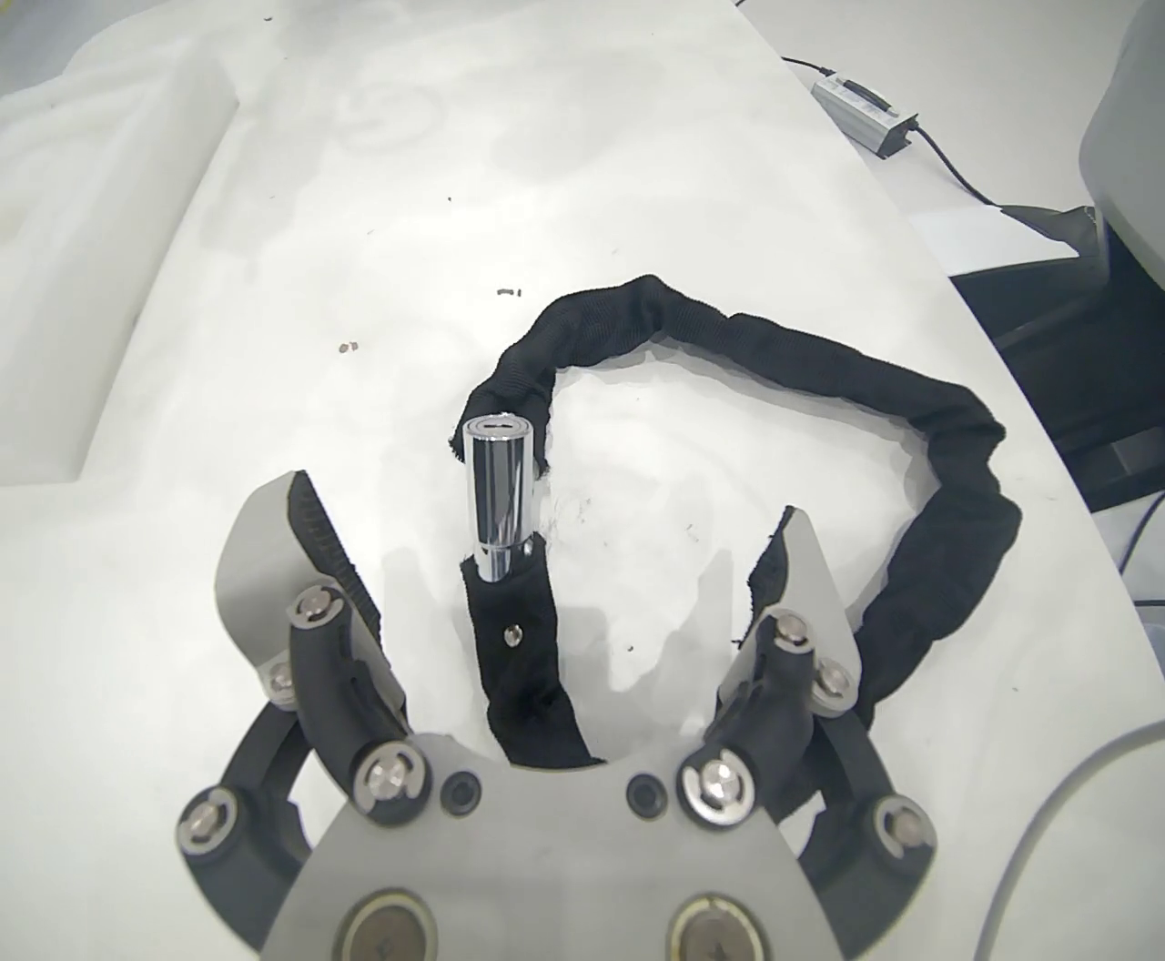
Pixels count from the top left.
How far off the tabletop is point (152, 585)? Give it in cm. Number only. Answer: 0.0
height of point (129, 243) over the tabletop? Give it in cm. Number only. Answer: 1.9
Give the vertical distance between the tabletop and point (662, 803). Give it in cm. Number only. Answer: 9.2
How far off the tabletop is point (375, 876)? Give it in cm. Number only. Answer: 10.0
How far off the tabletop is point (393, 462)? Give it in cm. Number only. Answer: 0.0
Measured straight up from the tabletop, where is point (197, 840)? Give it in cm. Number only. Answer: 9.2
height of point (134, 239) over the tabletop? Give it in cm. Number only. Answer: 1.8
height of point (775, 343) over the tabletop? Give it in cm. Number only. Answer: 1.7
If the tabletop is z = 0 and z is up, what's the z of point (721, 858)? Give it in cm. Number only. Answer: 9.6
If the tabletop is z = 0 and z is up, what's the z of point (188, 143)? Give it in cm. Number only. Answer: 1.6
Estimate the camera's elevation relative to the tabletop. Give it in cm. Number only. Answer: 16.3
